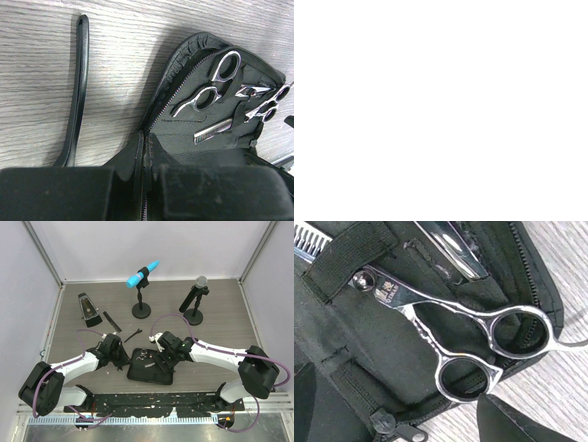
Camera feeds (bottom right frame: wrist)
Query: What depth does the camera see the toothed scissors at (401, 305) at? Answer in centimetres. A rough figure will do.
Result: 15 cm
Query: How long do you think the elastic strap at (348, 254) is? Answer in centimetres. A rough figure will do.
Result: 4 cm
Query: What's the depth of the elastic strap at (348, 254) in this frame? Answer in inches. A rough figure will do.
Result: 6 in
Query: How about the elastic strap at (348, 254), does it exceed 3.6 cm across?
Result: no
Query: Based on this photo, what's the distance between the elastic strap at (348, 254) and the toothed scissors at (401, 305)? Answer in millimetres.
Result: 30 mm
